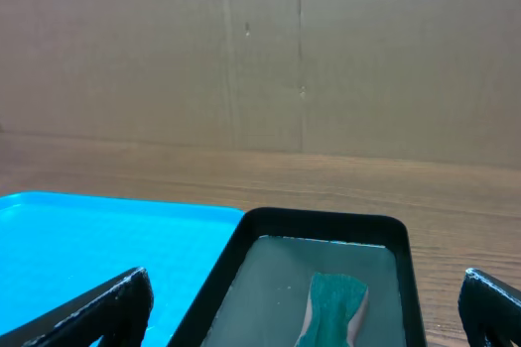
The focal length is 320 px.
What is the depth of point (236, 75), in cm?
62.8
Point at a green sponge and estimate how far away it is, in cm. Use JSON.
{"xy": [331, 302], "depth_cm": 28.0}
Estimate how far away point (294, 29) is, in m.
0.569
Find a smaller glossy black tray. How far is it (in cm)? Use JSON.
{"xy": [322, 218], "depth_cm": 38.8}
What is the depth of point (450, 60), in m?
0.535
